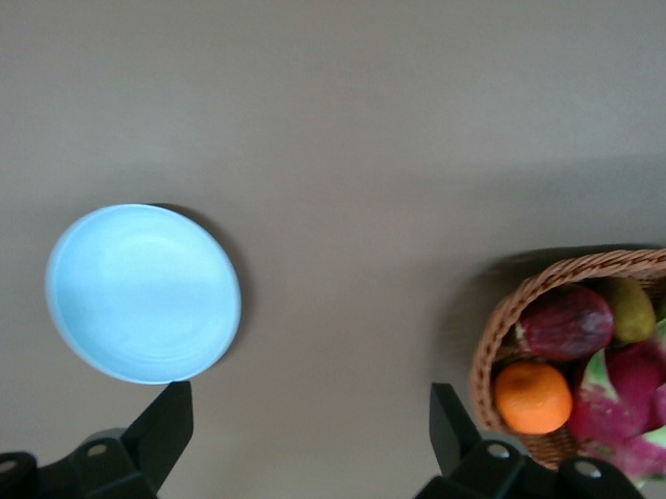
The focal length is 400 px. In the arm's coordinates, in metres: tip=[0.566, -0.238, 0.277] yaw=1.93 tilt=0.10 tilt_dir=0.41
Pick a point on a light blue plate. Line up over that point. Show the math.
Light blue plate: pixel (144, 293)
Where the gripper would land: (325, 264)
Error right in the picture ≈ -0.198 m
Error up in the picture ≈ -0.028 m
Picture right, in the arm's axes = (cos(yaw), sin(yaw)) = (cos(1.93), sin(1.93)) = (-0.352, 0.936)
Picture up, in the arm's axes = (-sin(yaw), cos(yaw)) = (-0.936, -0.352)
Move = error right × picture right + error up × picture up = -0.198 × (-0.352, 0.936) + (-0.028) × (-0.936, -0.352) = (0.096, -0.175) m
New position = tip + move = (0.566, -0.238) + (0.096, -0.175) = (0.662, -0.413) m
Distance to move = √(0.096² + (-0.175)²) = 0.200 m
Lined up before the move (within 0.02 m)? 0.200 ≥ 0.02, so no
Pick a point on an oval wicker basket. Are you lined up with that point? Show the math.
Oval wicker basket: pixel (646, 264)
Where the gripper would land: (325, 264)
Error right in the picture ≈ 0.300 m
Error up in the picture ≈ 0.009 m
Picture right, in the arm's axes = (cos(yaw), sin(yaw)) = (cos(1.93), sin(1.93)) = (-0.352, 0.936)
Picture up, in the arm's axes = (-sin(yaw), cos(yaw)) = (-0.936, -0.352)
Move = error right × picture right + error up × picture up = 0.300 × (-0.352, 0.936) + 0.009 × (-0.936, -0.352) = (-0.114, 0.278) m
New position = tip + move = (0.566, -0.238) + (-0.114, 0.278) = (0.452, 0.040) m
Distance to move = √((-0.114)² + 0.278²) = 0.300 m
Lined up (within 0.02 m)? 0.300 ≥ 0.02, so no
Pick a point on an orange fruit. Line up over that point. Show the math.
Orange fruit: pixel (531, 390)
Where the gripper would land: (325, 264)
Error right in the picture ≈ 0.202 m
Error up in the picture ≈ -0.116 m
Picture right, in the arm's axes = (cos(yaw), sin(yaw)) = (cos(1.93), sin(1.93)) = (-0.352, 0.936)
Picture up, in the arm's axes = (-sin(yaw), cos(yaw)) = (-0.936, -0.352)
Move = error right × picture right + error up × picture up = 0.202 × (-0.352, 0.936) + (-0.116) × (-0.936, -0.352) = (0.037, 0.230) m
New position = tip + move = (0.566, -0.238) + (0.037, 0.230) = (0.603, -0.008) m
Distance to move = √(0.037² + 0.230²) = 0.233 m
Lined up before the move (within 0.02 m)? 0.233 ≥ 0.02, so no
